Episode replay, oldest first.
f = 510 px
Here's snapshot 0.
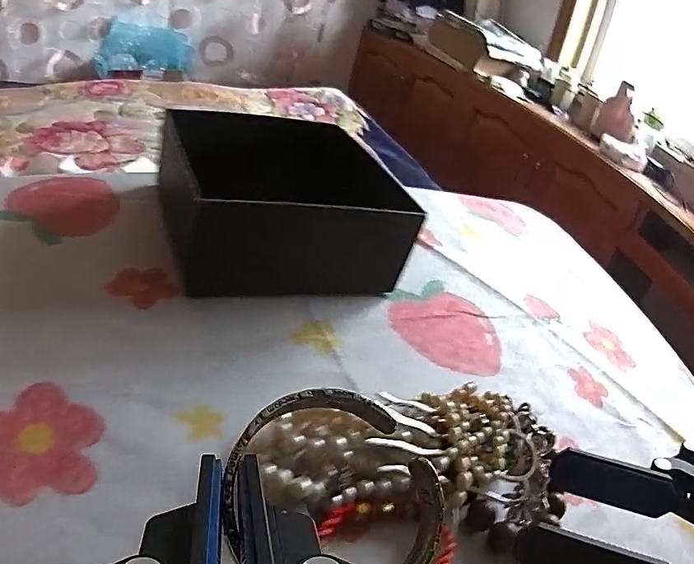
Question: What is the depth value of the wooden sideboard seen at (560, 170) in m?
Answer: About 1.466 meters

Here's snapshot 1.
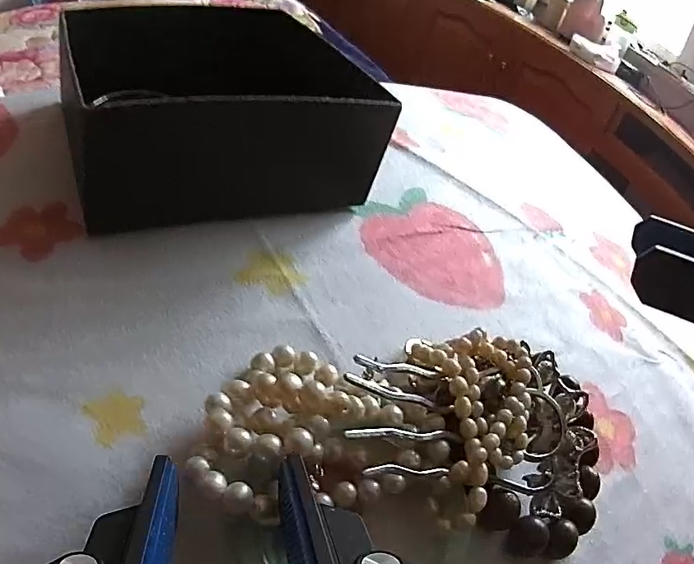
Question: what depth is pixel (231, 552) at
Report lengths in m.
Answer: About 0.116 meters

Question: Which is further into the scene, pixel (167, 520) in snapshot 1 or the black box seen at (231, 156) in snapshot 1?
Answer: The black box seen at (231, 156) in snapshot 1

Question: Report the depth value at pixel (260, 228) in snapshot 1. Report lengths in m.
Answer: About 0.209 meters

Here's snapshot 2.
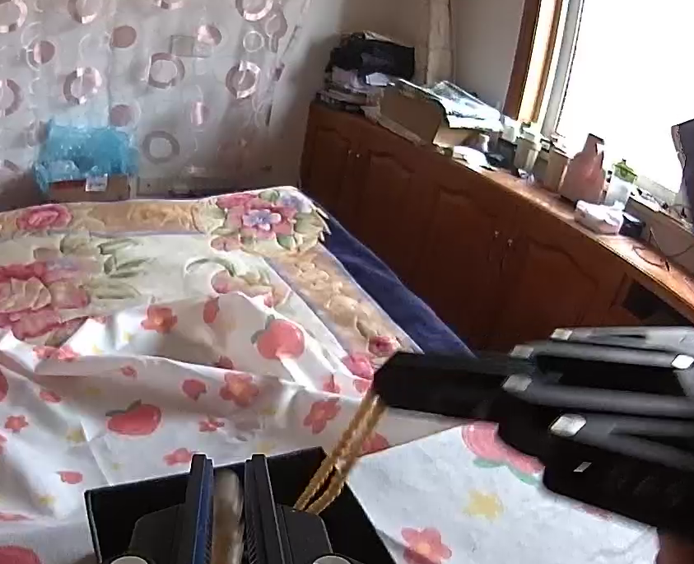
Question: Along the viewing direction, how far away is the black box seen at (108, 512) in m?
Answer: About 0.199 meters

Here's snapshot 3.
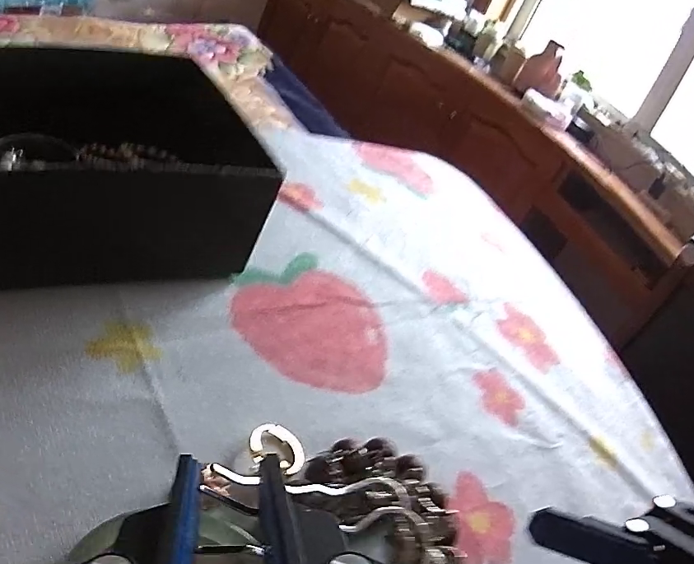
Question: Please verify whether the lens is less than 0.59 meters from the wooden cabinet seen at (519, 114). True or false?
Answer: False

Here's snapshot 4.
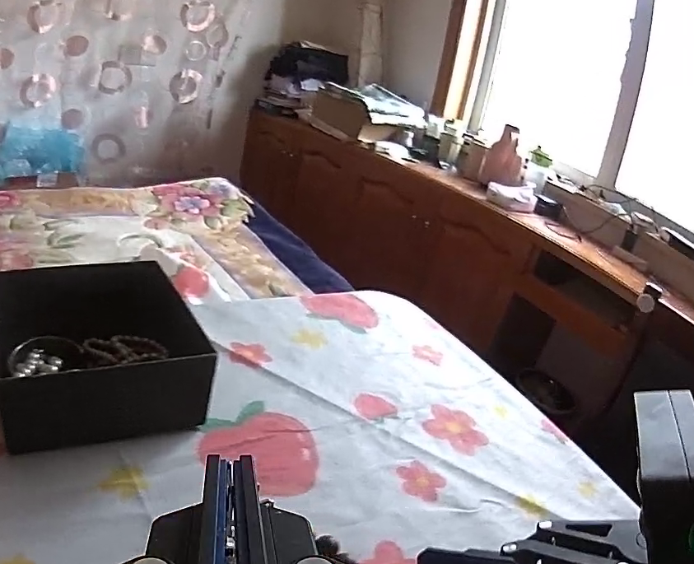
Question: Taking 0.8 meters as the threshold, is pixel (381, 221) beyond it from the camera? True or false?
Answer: True

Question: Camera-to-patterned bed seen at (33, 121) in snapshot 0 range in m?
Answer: About 0.990 meters

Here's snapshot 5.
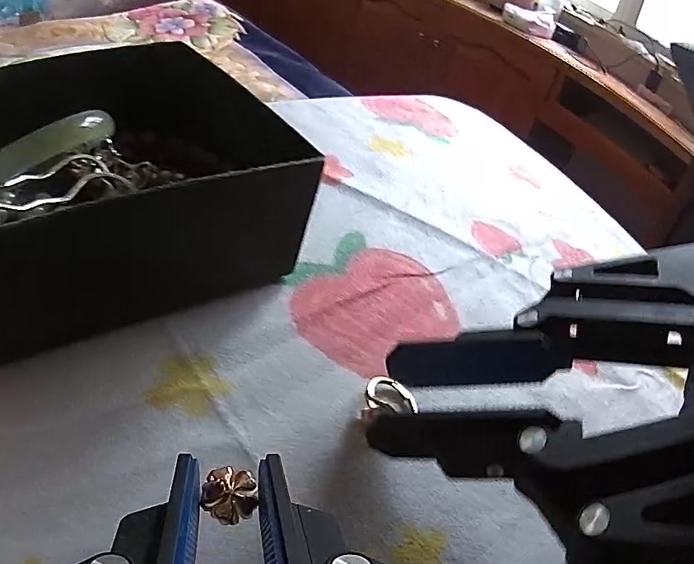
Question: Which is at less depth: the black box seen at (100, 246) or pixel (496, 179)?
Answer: The black box seen at (100, 246)

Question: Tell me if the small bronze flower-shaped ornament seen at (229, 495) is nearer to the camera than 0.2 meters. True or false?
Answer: True

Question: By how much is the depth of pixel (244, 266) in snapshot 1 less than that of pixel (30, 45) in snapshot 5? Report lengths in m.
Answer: 0.745 meters

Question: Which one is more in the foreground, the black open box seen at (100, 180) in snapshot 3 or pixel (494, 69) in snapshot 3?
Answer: The black open box seen at (100, 180) in snapshot 3

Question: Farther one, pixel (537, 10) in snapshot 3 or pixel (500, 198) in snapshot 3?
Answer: Pixel (537, 10) in snapshot 3

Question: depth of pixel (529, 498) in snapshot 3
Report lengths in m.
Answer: About 0.216 meters

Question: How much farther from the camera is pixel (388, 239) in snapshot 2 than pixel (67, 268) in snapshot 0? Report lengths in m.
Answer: 1.694 meters

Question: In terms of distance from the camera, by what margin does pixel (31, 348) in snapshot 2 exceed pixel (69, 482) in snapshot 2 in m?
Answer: About 0.183 meters

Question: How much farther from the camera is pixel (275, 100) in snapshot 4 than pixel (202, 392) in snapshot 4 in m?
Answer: About 1.986 meters

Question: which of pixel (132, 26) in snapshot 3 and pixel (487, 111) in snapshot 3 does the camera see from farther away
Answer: Pixel (487, 111) in snapshot 3

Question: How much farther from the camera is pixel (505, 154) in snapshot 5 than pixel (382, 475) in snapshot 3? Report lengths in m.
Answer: 0.226 meters

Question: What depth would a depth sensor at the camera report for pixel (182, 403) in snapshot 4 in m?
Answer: About 0.282 meters

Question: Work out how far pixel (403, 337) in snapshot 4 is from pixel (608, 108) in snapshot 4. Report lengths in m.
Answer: About 1.654 meters

